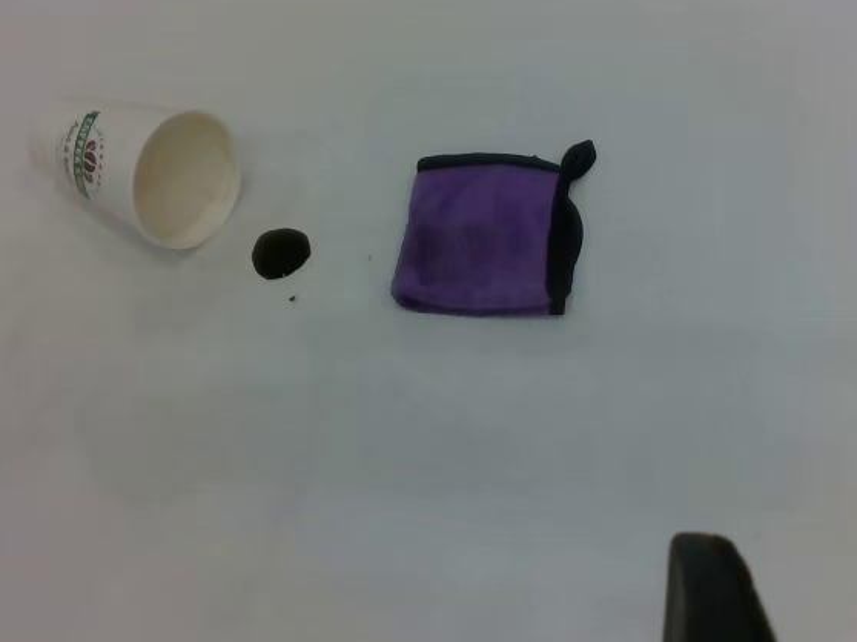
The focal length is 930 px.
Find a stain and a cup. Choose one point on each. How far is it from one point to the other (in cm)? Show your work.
Stain: at (281, 251), depth ≈ 61.2 cm
Cup: at (155, 166), depth ≈ 58.8 cm
Difference across the image ≈ 8.9 cm
Depth difference = 61.2 - 58.8 = 2.4 cm
Total distance = √(difference across the image² + depth difference²) = √(8.9² + 2.4²) = 9.2 cm
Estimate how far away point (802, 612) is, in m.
0.467
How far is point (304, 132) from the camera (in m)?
0.668
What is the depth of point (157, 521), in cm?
51.7
